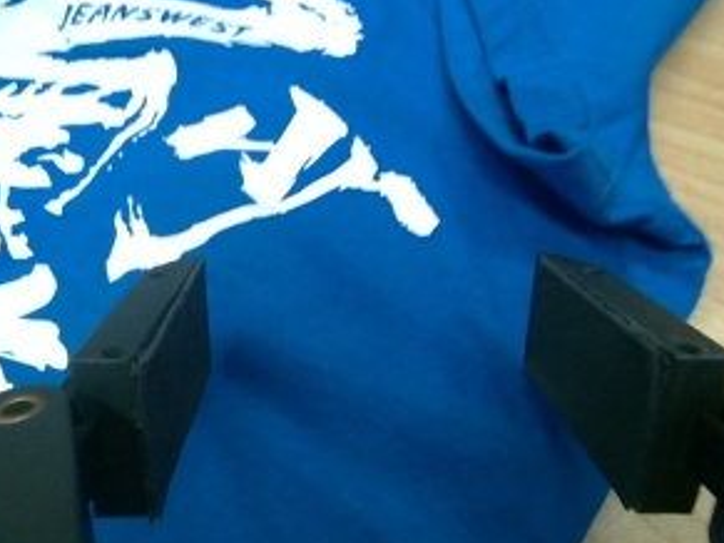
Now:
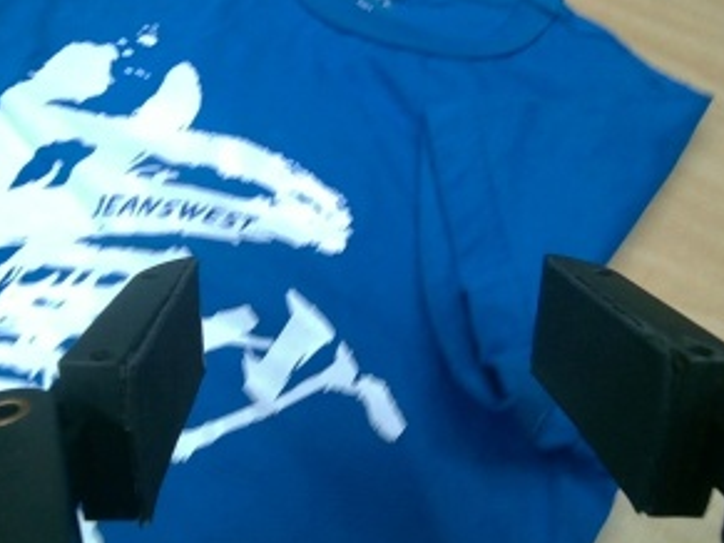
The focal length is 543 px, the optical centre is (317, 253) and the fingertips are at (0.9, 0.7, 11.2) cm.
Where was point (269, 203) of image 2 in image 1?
[266, 12]
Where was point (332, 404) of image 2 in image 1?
[349, 202]
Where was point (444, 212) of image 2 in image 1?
[470, 11]
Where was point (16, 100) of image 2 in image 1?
out of view
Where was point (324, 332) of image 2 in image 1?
[335, 129]
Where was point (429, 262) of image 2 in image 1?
[455, 55]
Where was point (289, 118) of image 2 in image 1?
out of view
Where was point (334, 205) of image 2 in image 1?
[342, 12]
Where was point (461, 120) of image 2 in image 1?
out of view
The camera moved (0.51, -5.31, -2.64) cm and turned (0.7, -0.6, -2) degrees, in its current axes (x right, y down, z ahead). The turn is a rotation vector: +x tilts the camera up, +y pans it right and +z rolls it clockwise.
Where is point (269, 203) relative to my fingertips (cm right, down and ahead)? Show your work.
Same point in image 1: (266, 12)
Lens distortion: small
Without the rotation = (266, 12) rotated by (-0.7, 0.6, 2) degrees = (280, 19)
Shift in y = 19 - 203 = -184 px
Pixels from centre = 19 - 253 = -234 px
Depth = (focal length · move down - pixels from centre · move ahead) / shift = (543 · (-5.31) - (-234) · (-2.64)) / (-184) = (-2883.33 - 617.76) / (-184) = -3501.09 / (-184) = 19.0 cm
Right of the camera = (x - centre x) · depth / focal length = (269 - 317) · 19.0 / 543 = -1.7 cm
Down from the camera = (y - centre y) · depth / focal length = (203 - 253) · 19.0 / 543 = -1.7 cm
From the fingertips = (right, down, depth) - fingertips = (-1.7, -1.7, 19.0) - (0.9, 0.7, 11.2) = (-2.6, -2.4, 7.8) cm
Between the fingers? no
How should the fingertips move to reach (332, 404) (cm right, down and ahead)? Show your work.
Same point in image 1: (349, 202)
Lens distortion: small
Without the rotation = (349, 202) rotated by (-0.7, 0.6, 2) degrees = (356, 210)
Shift in y = 210 - 404 = -194 px
Pixels from centre = 210 - 253 = -43 px
Depth = (focal length · move down - pixels from centre · move ahead) / shift = (543 · (-5.31) - (-43) · (-2.64)) / (-194) = (-2883.33 - 113.52) / (-194) = -2996.85 / (-194) = 15.4 cm
Right of the camera = (x - centre x) · depth / focal length = (332 - 317) · 15.4 / 543 = 0.4 cm
Down from the camera = (y - centre y) · depth / focal length = (404 - 253) · 15.4 / 543 = 4.3 cm
From the fingertips = (right, down, depth) - fingertips = (0.4, 4.3, 15.4) - (0.9, 0.7, 11.2) = (-0.5, 3.6, 4.2) cm
Between the fingers? no
